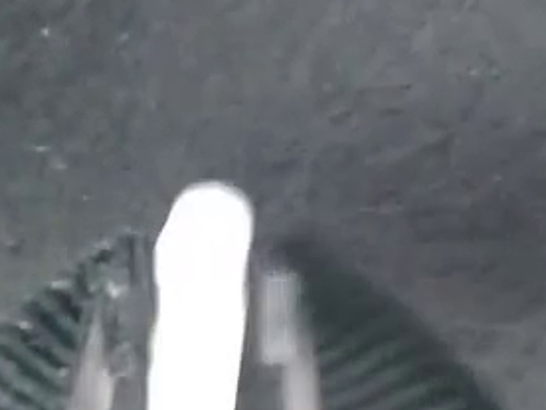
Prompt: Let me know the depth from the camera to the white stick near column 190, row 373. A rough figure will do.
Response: I'd estimate 13 cm.

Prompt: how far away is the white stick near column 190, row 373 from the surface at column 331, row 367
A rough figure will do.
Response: I get 4 cm.

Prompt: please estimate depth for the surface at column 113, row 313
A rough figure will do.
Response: It's 12 cm away.

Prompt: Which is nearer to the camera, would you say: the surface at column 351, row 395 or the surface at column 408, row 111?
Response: The surface at column 351, row 395 is nearer the lens.

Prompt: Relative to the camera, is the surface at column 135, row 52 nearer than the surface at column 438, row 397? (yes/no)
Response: no

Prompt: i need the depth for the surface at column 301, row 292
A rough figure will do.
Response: Close to 12 cm.

